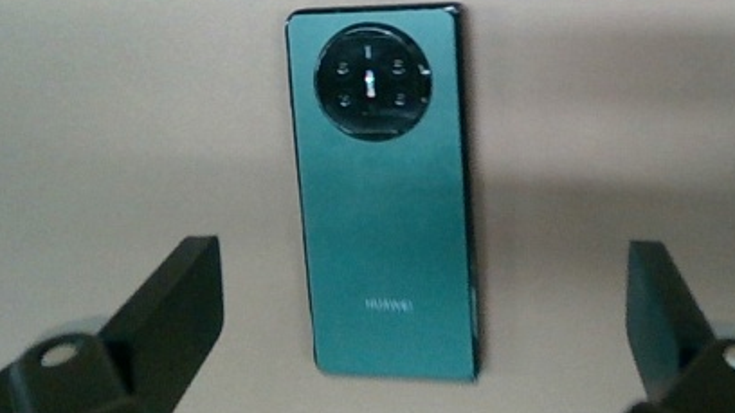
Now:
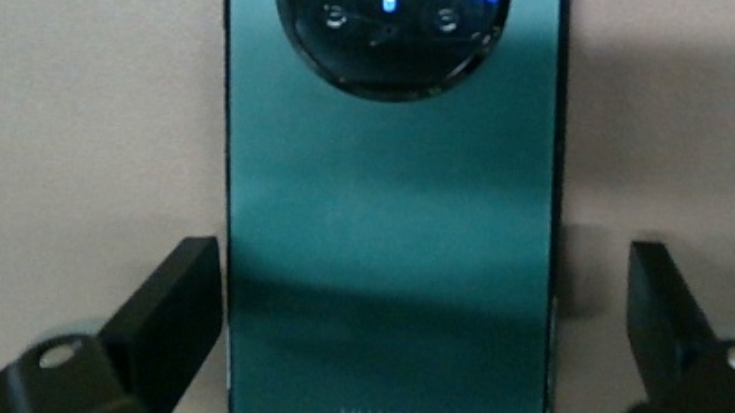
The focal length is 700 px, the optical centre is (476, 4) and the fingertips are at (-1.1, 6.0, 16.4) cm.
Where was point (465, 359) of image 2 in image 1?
[426, 270]
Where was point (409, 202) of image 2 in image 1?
[390, 190]
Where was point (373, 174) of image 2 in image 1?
[370, 177]
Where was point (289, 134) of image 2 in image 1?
[326, 159]
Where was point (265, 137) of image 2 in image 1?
[315, 162]
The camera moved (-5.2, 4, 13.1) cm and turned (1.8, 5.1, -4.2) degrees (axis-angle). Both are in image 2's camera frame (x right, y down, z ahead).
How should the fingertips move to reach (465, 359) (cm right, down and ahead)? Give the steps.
In image 1: (426, 270)
Lens distortion: small
Without the rotation = (426, 270) rotated by (-1.8, -5.1, 4.2) degrees = (341, 292)
Parallax in x = 341 - 465 = -124 px
Pixels from centre = 341 - 476 = -135 px
Depth = (focal length * move right - pixels from centre * move ahead) / parallax = (700 * (-5.2) - (-135) * 13.1) / (-124) = (-3640 - (-1768.5)) / (-124) = -1871.5 / (-124) = 15.1 cm
Right of the camera = (x - centre x) * depth / focal length = (465 - 476) * 15.1 / 700 = -0.2 cm
Down from the camera = (y - centre y) * depth / focal length = (359 - 4) * 15.1 / 700 = 7.7 cm
From the fingertips = (right, down, depth) - fingertips = (-0.2, 7.7, 15.1) - (-1.1, 6.0, 16.4) = (0.9, 1.7, -1.3) cm
Between the fingers? maybe
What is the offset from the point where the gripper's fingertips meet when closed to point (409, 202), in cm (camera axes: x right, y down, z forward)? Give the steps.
In image 1: (390, 190)
Lens distortion: small
Without the rotation = (390, 190) rotated by (-1.8, -5.1, 4.2) degrees = (310, 208)
Parallax in x = 310 - 409 = -99 px
Pixels from centre = 310 - 476 = -166 px
Depth = (focal length * move right - pixels from centre * move ahead) / parallax = (700 * (-5.2) - (-166) * 13.1) / (-99) = (-3640 - (-2174.6)) / (-99) = -1465.4 / (-99) = 14.8 cm
Right of the camera = (x - centre x) * depth / focal length = (409 - 476) * 14.8 / 700 = -1.4 cm
Down from the camera = (y - centre y) * depth / focal length = (202 - 4) * 14.8 / 700 = 4.2 cm
From the fingertips = (right, down, depth) - fingertips = (-1.4, 4.2, 14.8) - (-1.1, 6.0, 16.4) = (-0.3, -1.8, -1.6) cm
Between the fingers? no
